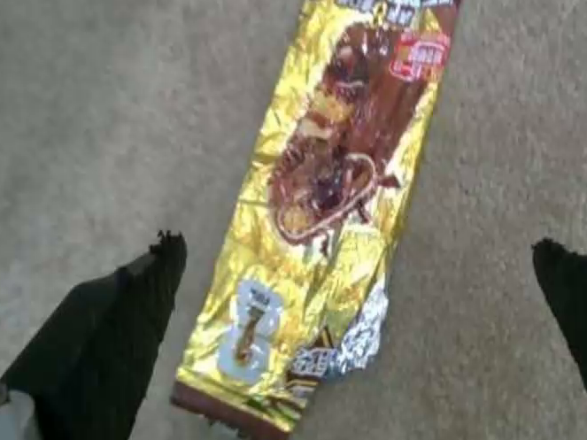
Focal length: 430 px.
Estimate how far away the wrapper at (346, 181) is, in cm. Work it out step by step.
True size: about 6.9 cm
Opposite edges: (254, 150), (406, 201)
Size in the image = sqrt((406 - 254)^2 + (201 - 150)^2) = 160 px
Depth = focal length * true size / size in the image = 430 * 6.9 / 160 = 18.5 cm
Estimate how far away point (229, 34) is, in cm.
21.3
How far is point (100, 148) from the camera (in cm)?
21.0
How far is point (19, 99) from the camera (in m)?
0.218
